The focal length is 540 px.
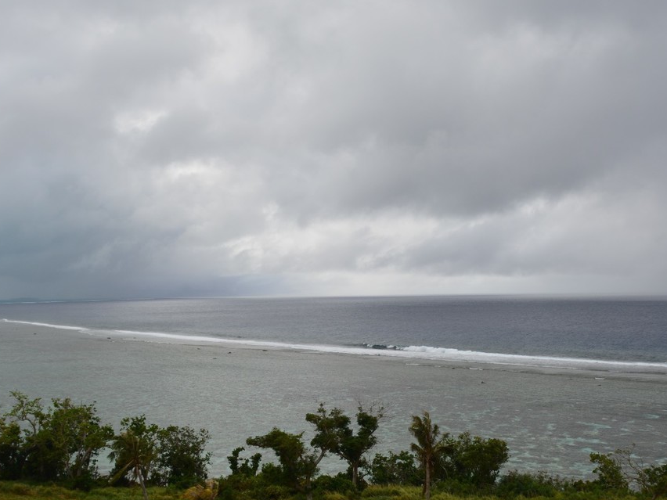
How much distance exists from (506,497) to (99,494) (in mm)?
25438

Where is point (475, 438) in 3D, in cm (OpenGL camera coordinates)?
(1057, -1417, -3866)

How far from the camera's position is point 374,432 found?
51.0 m

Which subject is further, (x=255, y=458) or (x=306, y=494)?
(x=255, y=458)

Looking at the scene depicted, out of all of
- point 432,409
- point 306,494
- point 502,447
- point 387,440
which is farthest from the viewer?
point 432,409

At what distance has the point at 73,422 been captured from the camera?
39.2m

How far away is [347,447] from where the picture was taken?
37045mm

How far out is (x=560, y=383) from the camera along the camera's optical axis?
7226 cm

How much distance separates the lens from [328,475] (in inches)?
1518

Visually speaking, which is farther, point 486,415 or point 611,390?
point 611,390

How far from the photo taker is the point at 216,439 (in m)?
48.5

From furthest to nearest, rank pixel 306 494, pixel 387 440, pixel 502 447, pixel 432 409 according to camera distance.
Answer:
pixel 432 409 → pixel 387 440 → pixel 502 447 → pixel 306 494

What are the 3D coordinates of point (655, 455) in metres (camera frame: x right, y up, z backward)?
(26.86, -17.34, -42.66)

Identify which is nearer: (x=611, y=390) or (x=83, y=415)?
(x=83, y=415)

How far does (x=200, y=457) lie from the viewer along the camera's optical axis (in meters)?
43.1

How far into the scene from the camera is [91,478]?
37.0m

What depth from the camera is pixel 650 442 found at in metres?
46.0

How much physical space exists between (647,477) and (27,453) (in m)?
43.8

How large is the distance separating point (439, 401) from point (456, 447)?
82.8 feet

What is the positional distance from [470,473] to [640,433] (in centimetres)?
2191

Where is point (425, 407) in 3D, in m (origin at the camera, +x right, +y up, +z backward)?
(10.64, -18.40, -60.47)

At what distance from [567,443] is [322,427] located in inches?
992

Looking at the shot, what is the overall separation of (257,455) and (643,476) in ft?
90.6
